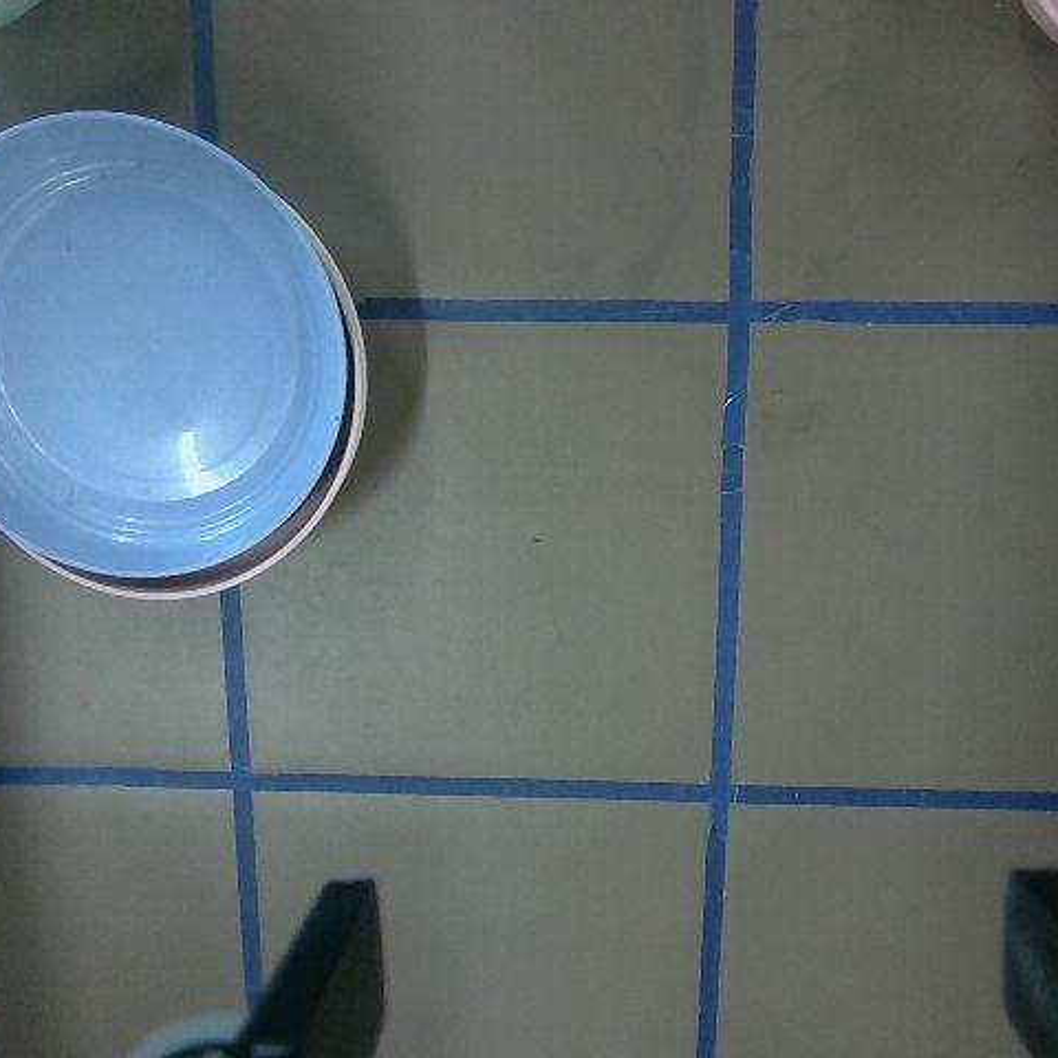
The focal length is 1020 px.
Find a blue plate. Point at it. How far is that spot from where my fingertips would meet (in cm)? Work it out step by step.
Where the fingertips would meet: at (686, 901), depth ≈ 16.0 cm
Blue plate: at (124, 347), depth ≈ 47.4 cm
Ahead = object depth - fingertip depth = 47.4 - 16.0 = 31.4 cm
Right of the fingertips ≈ -23.7 cm
Down from the fingertips ≈ -14.4 cm
Straight-line distance = √(ahead² + right² + down²) = √(31.4² + (-23.7)² + (-14.4)²) = 41.9 cm
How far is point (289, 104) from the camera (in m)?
0.463
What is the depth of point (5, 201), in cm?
43.8
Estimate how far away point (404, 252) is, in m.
0.473
